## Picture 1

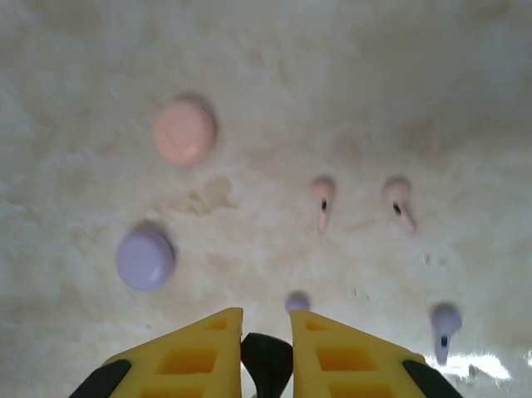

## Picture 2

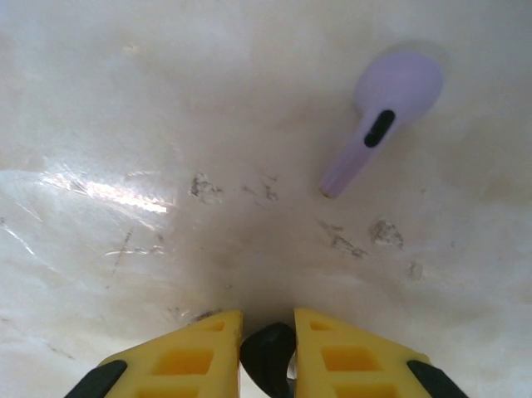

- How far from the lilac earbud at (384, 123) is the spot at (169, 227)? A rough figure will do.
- Straight line: 0.06 m.
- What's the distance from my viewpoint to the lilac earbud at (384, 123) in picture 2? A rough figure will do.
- Maybe 0.06 m.
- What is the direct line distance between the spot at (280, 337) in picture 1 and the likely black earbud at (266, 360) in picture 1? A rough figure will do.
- Around 0.16 m, point to point.
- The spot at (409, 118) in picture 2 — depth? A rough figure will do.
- Its depth is about 0.06 m.
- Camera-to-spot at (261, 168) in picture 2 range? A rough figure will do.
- Somewhere near 0.08 m.
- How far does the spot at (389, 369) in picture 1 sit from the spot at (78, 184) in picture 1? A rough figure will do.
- Close to 0.32 m.
